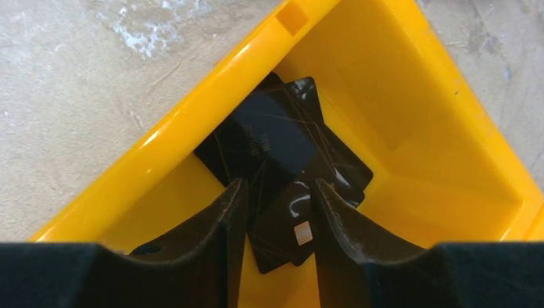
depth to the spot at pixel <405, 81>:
0.13 metres
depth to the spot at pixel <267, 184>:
0.16 metres
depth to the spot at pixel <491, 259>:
0.03 metres
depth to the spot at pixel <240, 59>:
0.10 metres
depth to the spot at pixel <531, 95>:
0.23 metres
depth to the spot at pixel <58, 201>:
0.14 metres
